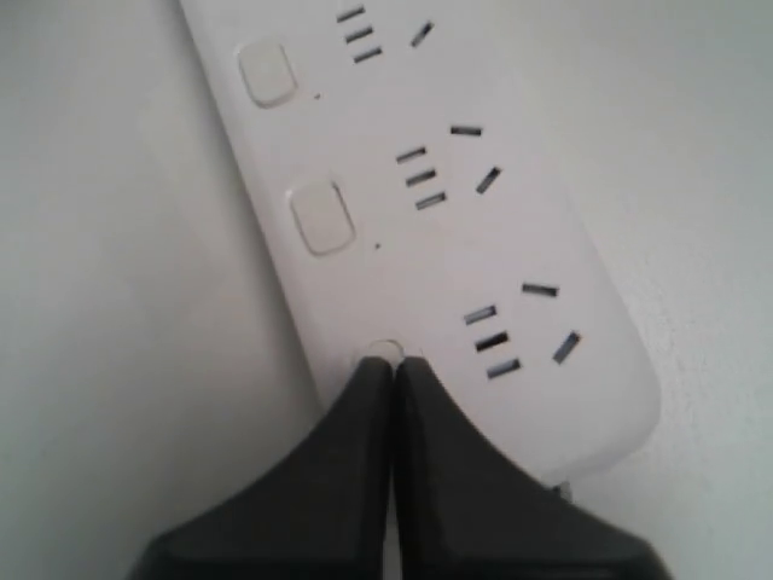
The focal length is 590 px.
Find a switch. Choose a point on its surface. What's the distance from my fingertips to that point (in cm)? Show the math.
Where the fingertips would meet: at (394, 432), depth ≈ 12.0 cm
Switch: at (267, 71), depth ≈ 15.4 cm
Forward = object depth - fingertip depth = 15.4 - 12.0 = 3.4 cm
Right of the fingertips ≈ -3.2 cm
Down from the fingertips ≈ -8.3 cm
Distance = sqrt(forward^2 + right^2 + down^2) = sqrt(3.4^2 + (-3.2)^2 + (-8.3)^2) = 9.5 cm
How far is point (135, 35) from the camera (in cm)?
19.3
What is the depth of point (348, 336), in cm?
13.6
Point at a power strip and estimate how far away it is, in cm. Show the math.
Location: (425, 236)
Edge pixels: (279, 274), (555, 176)
Apparent size = sqrt((555 - 279)^2 + (274 - 176)^2) = 293 px
Physical size ≈ 6.9 cm
Distance from the camera = focal length * physical size / apparent size = 590 * 6.9 / 293 = 13.9 cm
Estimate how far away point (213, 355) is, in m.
0.168
